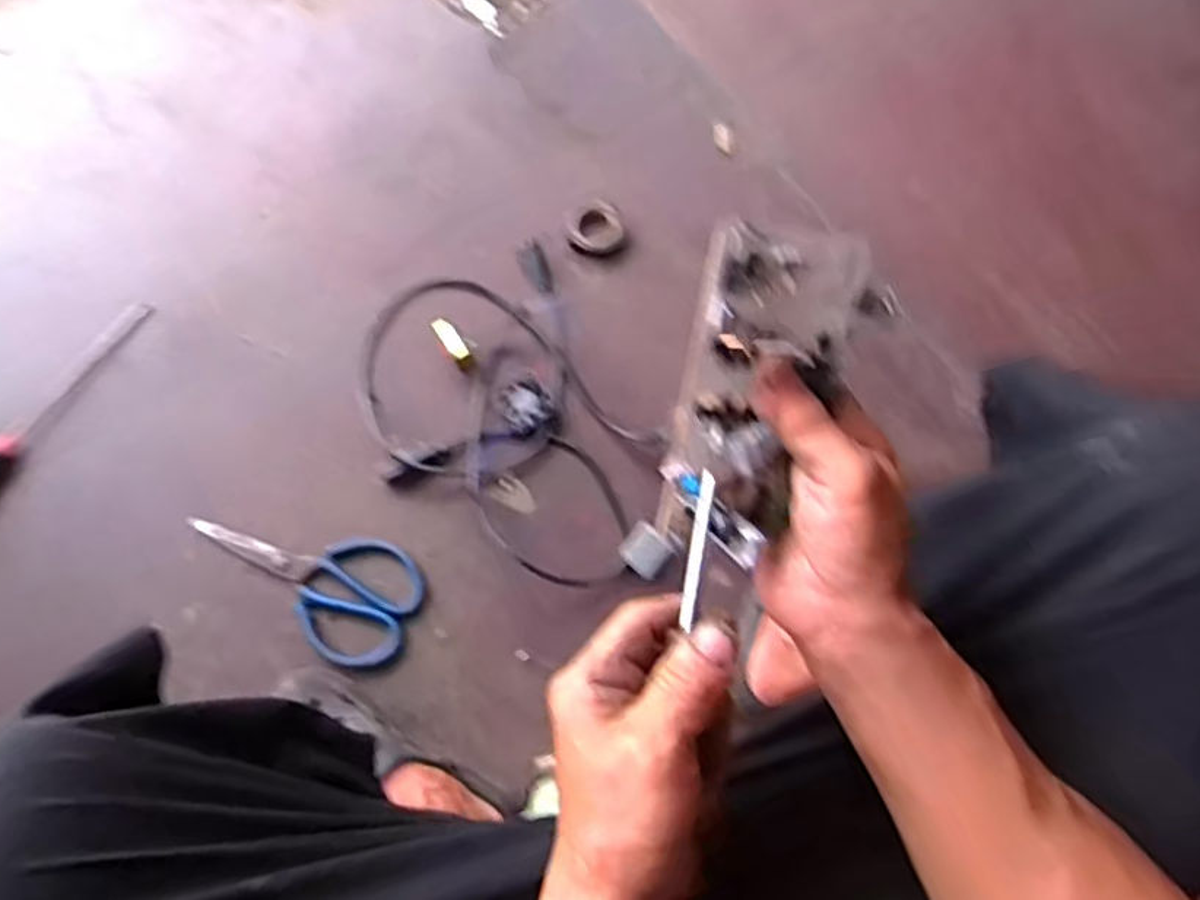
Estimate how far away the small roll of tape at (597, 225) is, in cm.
87.4
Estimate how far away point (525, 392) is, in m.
0.790
